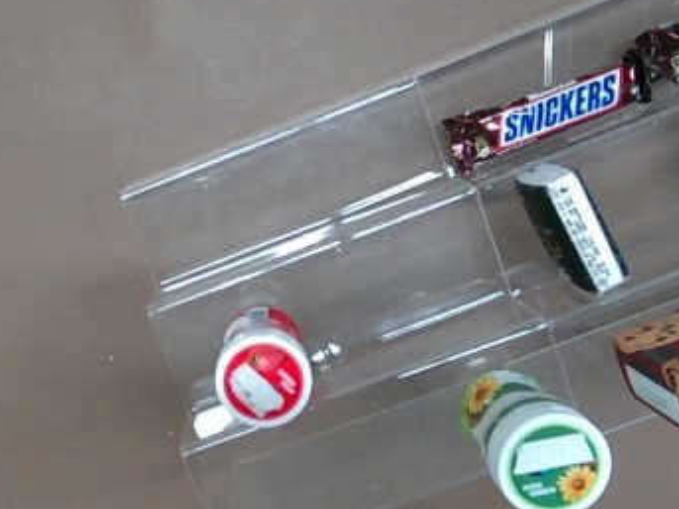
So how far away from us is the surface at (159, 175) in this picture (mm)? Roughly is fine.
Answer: about 563 millimeters
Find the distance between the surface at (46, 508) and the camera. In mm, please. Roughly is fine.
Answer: about 594 millimeters
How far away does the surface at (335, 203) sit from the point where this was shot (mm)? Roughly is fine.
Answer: about 575 millimeters
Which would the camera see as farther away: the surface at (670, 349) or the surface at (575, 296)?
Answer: the surface at (575, 296)
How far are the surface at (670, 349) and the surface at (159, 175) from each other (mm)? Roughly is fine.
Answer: about 344 millimeters
